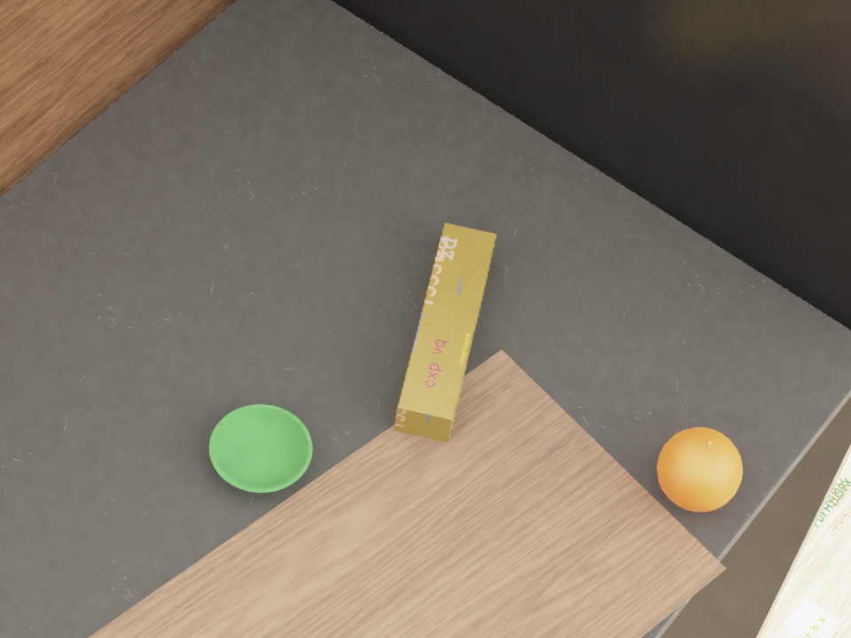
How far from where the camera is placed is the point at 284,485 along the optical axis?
162.6cm

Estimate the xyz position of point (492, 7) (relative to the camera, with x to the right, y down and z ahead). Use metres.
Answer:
(0.058, -0.271, 1.820)

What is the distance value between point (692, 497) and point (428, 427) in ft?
0.709

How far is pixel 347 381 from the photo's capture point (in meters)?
1.709

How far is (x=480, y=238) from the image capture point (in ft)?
5.768

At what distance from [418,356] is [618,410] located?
17.3 cm

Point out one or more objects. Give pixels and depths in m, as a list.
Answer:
- box (445,333): 1.699 m

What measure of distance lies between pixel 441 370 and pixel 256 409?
15.1cm

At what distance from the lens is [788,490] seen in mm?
2009

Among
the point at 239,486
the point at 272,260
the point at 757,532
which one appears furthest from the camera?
the point at 757,532

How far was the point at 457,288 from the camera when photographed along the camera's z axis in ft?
5.664

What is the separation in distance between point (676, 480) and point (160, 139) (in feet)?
1.821

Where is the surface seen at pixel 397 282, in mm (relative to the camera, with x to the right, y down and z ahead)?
(-24, -31, 1771)

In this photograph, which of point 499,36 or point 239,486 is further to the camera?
point 499,36

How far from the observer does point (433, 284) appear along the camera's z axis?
172.6cm

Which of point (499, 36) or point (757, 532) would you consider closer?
point (499, 36)

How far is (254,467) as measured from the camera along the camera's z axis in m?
1.650

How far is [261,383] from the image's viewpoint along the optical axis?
1.701 metres
